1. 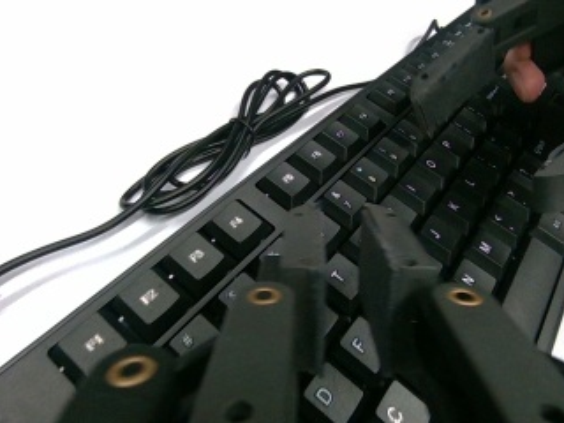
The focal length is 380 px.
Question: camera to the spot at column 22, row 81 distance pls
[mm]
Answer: Close to 200 mm.

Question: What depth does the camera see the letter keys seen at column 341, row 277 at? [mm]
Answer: It's roughly 131 mm from the lens.

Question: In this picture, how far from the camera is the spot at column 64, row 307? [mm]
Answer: Estimated at 135 mm.

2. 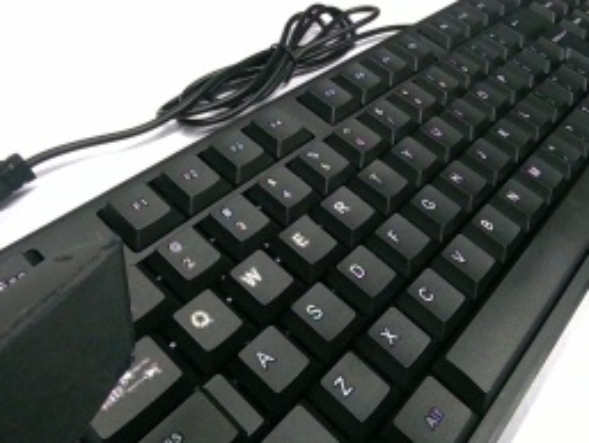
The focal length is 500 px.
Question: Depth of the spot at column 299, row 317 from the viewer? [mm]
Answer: I'd say 133 mm.

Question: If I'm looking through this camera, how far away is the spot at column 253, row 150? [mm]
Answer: Depth: 168 mm.

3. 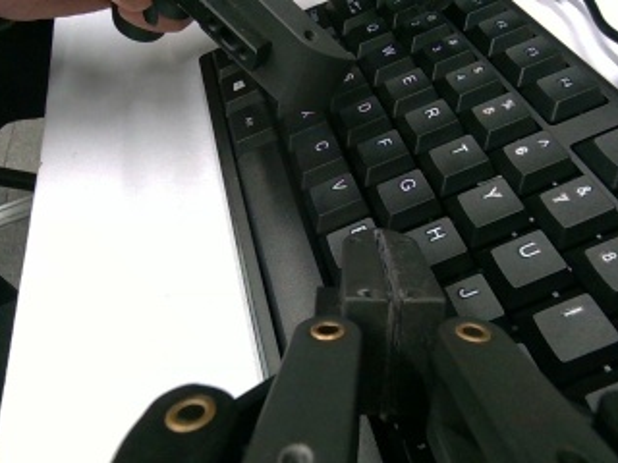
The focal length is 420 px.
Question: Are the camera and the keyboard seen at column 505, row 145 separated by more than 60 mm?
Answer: Yep.

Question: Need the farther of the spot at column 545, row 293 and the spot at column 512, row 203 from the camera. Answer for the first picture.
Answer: That's the spot at column 512, row 203.

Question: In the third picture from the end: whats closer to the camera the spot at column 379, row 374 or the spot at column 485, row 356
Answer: The spot at column 485, row 356 is closer.

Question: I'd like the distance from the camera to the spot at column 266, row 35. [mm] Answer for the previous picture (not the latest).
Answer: Estimated at 252 mm.

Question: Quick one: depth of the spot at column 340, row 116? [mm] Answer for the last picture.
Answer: It's 147 mm away.

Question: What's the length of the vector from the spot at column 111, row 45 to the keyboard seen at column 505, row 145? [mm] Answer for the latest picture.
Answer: Roughly 238 mm in a straight line.

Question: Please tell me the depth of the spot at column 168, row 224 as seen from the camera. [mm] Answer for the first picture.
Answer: Its depth is about 159 mm.

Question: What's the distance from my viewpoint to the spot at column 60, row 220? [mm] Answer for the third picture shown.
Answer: The camera is 185 mm from the spot at column 60, row 220.

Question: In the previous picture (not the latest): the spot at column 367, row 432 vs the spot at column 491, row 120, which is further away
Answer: The spot at column 491, row 120 sits farther back.

